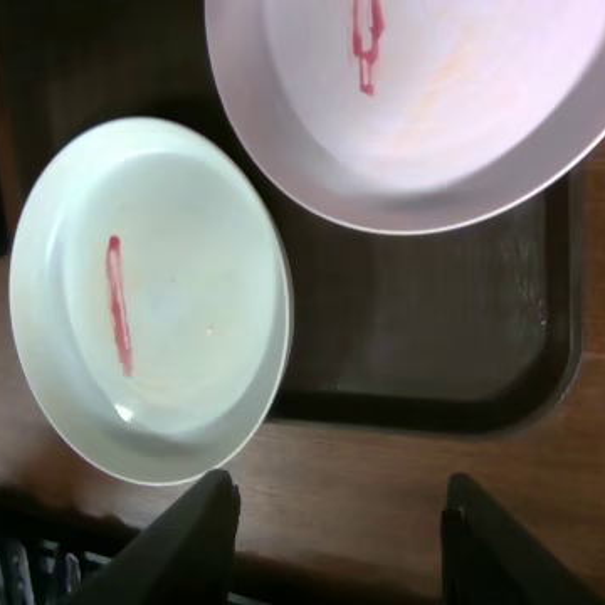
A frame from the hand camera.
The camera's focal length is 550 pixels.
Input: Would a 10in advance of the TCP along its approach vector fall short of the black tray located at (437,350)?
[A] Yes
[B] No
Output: B
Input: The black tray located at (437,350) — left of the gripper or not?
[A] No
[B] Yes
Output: A
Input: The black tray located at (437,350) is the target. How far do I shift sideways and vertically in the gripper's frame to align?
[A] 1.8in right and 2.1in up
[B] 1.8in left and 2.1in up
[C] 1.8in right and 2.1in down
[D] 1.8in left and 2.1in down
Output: C
